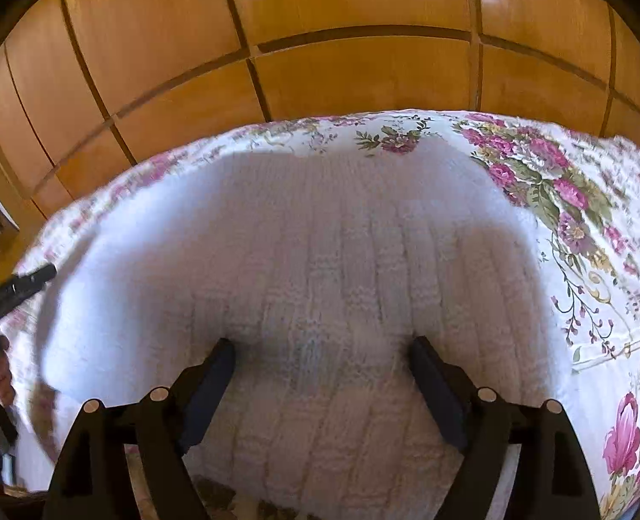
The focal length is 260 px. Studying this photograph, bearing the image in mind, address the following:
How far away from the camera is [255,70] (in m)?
0.374

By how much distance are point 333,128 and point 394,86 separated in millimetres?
182

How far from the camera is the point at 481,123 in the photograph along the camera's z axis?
11.65 inches

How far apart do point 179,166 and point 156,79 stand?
9.48 inches

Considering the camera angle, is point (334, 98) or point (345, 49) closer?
point (345, 49)

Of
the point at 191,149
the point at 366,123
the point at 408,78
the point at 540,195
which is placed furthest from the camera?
the point at 191,149

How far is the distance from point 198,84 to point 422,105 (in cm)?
42.1

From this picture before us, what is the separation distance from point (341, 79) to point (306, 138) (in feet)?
0.608

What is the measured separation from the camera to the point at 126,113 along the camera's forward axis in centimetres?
41.5

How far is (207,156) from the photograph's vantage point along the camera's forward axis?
1.184 feet

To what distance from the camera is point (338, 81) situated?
0.385 meters

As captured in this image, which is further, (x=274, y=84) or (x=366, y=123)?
(x=274, y=84)

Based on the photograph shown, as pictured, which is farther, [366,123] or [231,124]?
[231,124]

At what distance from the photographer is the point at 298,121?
1.286ft

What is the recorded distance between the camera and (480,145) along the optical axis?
0.832 feet

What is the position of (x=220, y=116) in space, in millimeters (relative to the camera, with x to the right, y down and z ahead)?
(-198, -289, 446)

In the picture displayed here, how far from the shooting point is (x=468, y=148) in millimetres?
252

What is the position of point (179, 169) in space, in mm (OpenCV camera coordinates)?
(-221, -146, 359)

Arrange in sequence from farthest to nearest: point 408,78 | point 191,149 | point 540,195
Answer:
point 191,149 > point 408,78 > point 540,195

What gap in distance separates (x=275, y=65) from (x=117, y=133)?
0.431m

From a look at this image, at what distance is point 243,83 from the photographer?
393 mm

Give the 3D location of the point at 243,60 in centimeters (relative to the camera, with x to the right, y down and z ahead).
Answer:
(-13.5, -35.7, 35.7)

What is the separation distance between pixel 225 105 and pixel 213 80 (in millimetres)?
62
